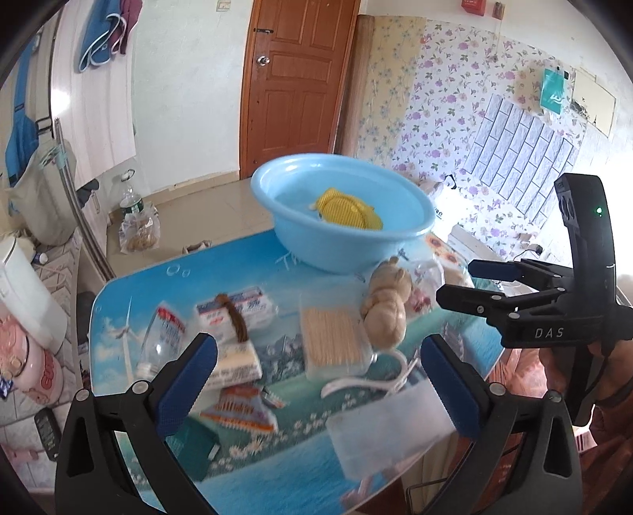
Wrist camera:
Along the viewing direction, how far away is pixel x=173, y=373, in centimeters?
7.0 centimeters.

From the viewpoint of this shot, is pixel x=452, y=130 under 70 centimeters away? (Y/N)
N

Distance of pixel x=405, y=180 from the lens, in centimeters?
Close to 36.9 centimeters.

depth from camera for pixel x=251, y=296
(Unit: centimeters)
Maybe 23.6 centimeters.

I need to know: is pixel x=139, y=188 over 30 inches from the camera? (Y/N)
Y

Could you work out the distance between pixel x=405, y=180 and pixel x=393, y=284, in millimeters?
Roughly 210 millimeters in a straight line.

